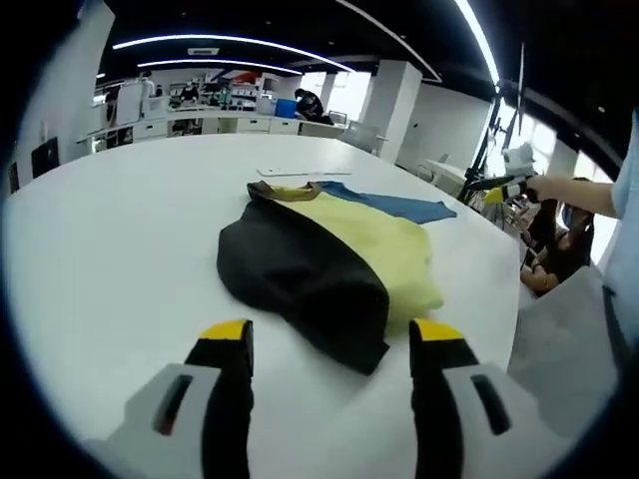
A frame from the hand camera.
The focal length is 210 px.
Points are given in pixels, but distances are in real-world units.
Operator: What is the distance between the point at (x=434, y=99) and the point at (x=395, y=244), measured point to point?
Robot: 5576mm
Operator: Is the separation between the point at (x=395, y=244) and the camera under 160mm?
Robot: No
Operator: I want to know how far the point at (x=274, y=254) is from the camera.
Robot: 197mm
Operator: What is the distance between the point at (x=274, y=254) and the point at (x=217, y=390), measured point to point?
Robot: 153mm
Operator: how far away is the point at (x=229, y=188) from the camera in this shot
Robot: 370mm
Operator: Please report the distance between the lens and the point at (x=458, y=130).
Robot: 3799mm
